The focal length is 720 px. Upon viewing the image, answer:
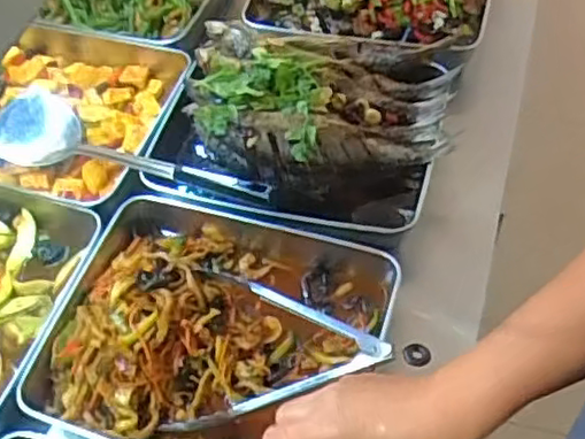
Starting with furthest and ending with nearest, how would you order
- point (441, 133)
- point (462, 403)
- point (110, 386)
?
point (441, 133)
point (110, 386)
point (462, 403)

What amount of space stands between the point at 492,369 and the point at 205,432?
0.301 metres

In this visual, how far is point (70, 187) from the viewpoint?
80.9cm

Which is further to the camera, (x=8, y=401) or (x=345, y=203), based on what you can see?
(x=345, y=203)

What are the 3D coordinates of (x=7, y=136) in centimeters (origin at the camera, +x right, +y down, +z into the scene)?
(-30.6, -9.1, 79.4)

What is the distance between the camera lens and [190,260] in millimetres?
718

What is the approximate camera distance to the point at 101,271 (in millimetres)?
723

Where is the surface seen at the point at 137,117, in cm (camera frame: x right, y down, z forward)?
(-18.0, -12.0, 85.4)

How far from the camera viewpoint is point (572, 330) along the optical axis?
43.5 centimetres

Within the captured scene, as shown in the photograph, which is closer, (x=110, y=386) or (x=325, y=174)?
(x=110, y=386)

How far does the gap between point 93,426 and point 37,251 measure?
21.5 centimetres

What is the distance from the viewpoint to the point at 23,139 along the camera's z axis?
2.621ft

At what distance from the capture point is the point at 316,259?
2.380 ft

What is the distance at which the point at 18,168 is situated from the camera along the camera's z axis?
32.06 inches

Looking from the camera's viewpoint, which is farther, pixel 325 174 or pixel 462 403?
pixel 325 174

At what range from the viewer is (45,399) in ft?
2.235

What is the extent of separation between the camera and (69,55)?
92.2 centimetres

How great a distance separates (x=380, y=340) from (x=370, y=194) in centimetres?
20.3

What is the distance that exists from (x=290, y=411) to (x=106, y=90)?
20.35 inches

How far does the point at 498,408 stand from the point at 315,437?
119 mm

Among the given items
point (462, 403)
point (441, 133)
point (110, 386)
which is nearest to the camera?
point (462, 403)

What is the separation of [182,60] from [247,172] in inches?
8.51

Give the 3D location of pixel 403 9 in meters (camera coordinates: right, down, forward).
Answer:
(0.133, -0.249, 0.849)
